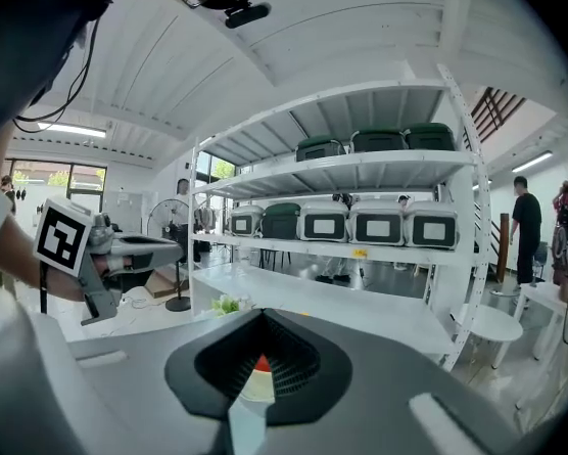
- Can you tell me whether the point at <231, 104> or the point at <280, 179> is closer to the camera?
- The point at <280, 179>.
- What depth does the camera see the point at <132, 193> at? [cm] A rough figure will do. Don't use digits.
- Two hundred fifty-eight centimetres.
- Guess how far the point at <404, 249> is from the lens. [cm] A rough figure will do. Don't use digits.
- Fifty-seven centimetres.
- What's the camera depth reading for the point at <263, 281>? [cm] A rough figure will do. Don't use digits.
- One hundred twenty-five centimetres.
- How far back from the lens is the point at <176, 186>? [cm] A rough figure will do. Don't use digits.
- Three hundred sixty-nine centimetres.
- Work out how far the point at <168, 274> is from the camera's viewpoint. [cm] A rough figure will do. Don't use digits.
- Two hundred twenty-seven centimetres.
